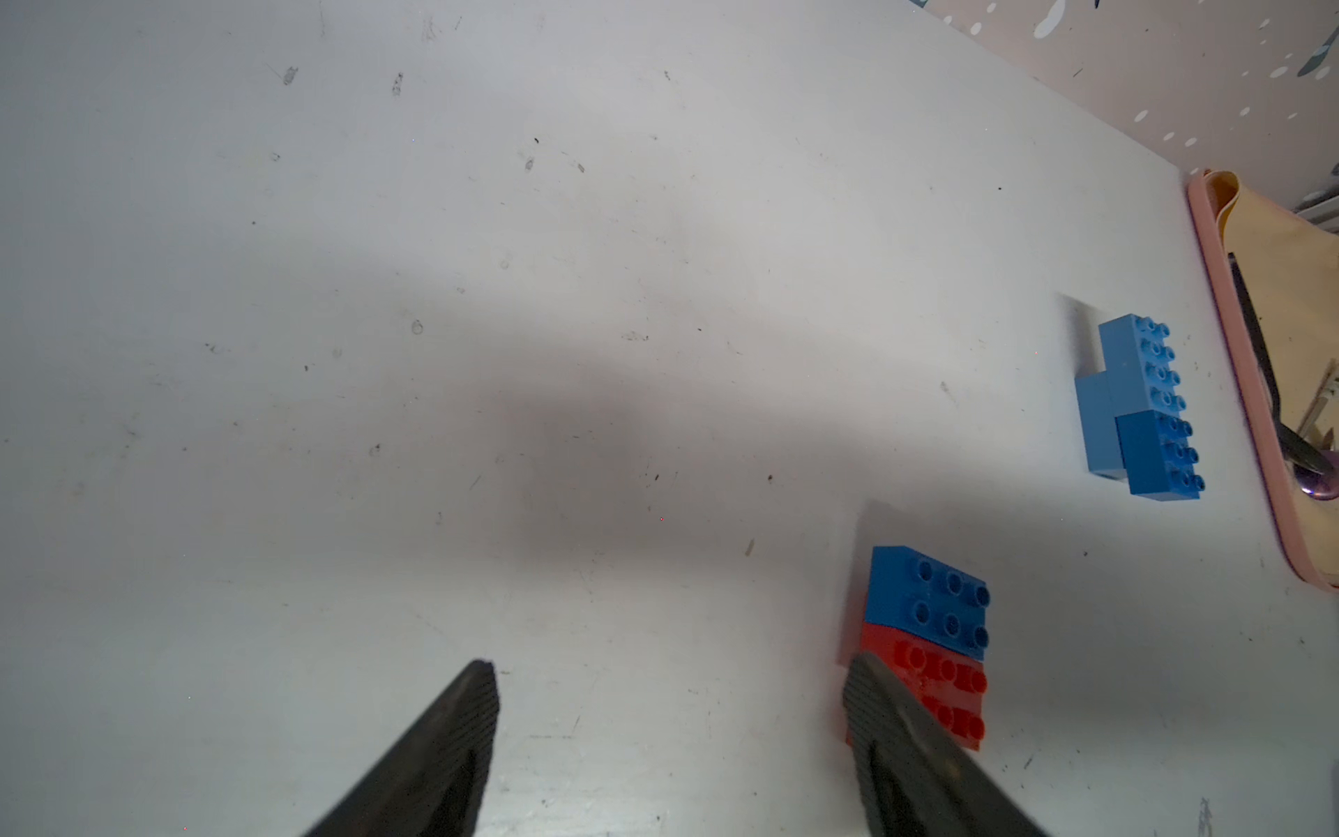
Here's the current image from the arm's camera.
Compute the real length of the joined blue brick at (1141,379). 0.062 m
